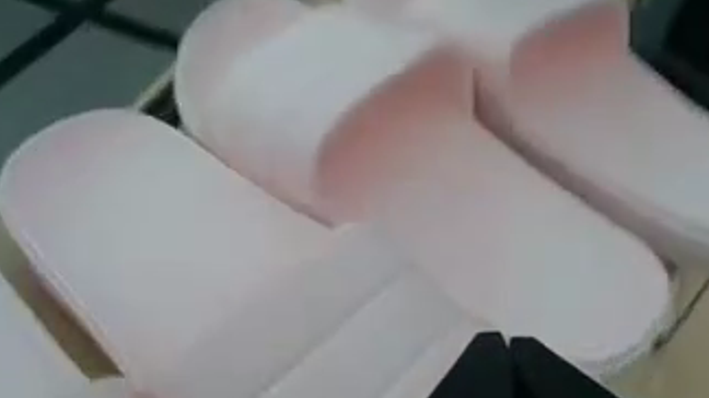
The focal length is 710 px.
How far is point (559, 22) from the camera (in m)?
0.322
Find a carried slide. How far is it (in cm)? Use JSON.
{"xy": [686, 182], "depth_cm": 30.2}
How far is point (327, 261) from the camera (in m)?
0.216
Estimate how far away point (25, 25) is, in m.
1.890
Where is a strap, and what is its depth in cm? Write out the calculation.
Location: (300, 82)
Opposite edges: (245, 173), (363, 17)
Size in the image = sqrt((363 - 245)^2 + (173 - 17)^2) = 196 px
True size: about 8.4 cm
Depth = focal length * true size / size in the image = 710 * 8.4 / 196 = 30.4 cm
